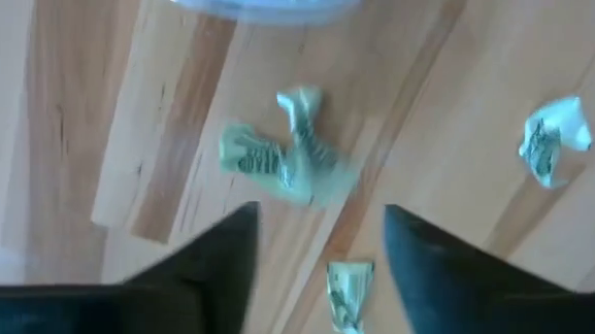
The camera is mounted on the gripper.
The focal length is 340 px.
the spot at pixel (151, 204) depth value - 18.6 cm
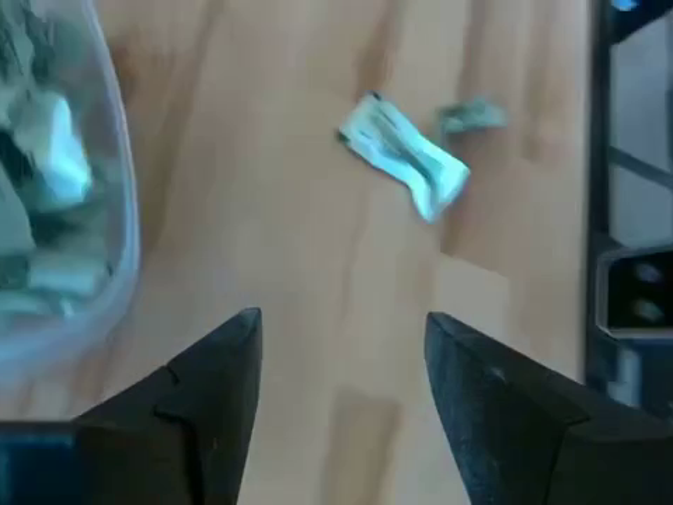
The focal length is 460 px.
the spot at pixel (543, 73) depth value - 28.2 cm
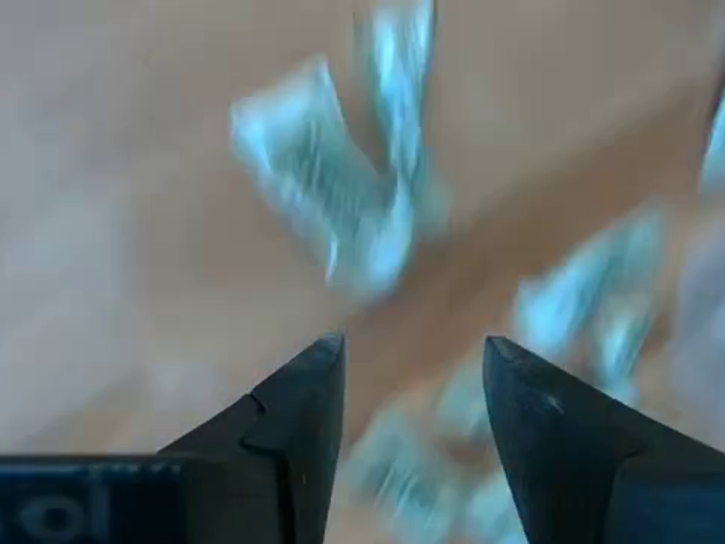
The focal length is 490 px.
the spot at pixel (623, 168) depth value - 15.7 cm
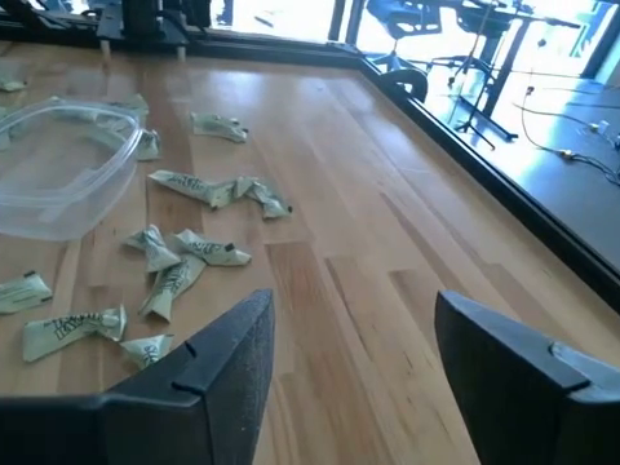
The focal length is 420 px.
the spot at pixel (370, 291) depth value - 31.6 cm
